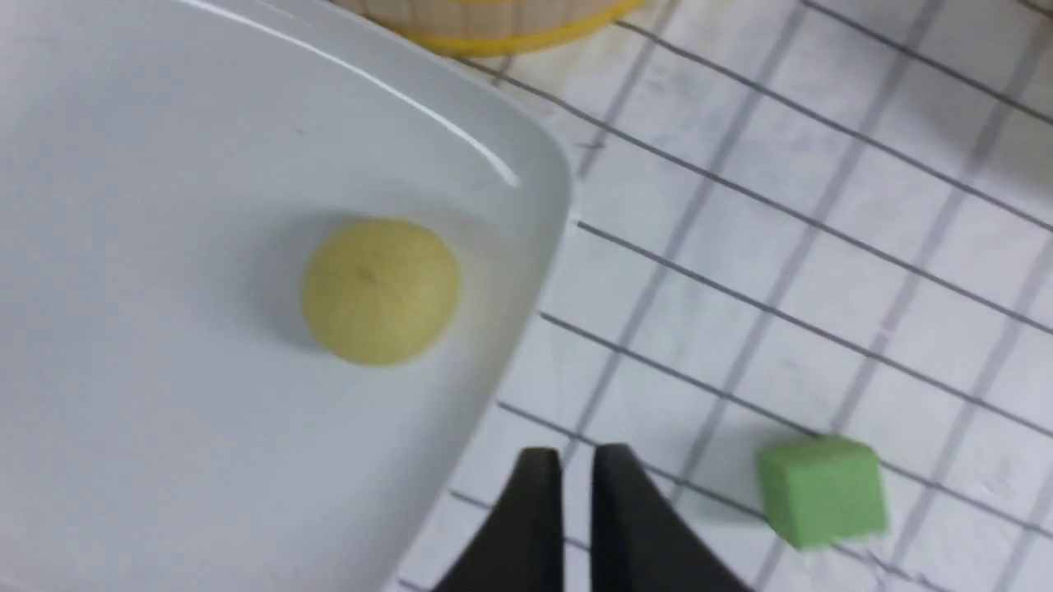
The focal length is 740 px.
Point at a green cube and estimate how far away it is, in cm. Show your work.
Pixel: (820, 474)
Edge pixels: (764, 501), (880, 481)
Size in pixels = √((880 - 764)² + (501 - 481)²) = 118 px
Actual size ≈ 4.6 cm
Distance from the camera = focal length · actual size / size in pixels = 740 · 4.6 / 118 = 28.8 cm
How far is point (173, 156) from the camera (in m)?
0.29
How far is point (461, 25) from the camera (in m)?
0.28
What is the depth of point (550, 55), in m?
0.30
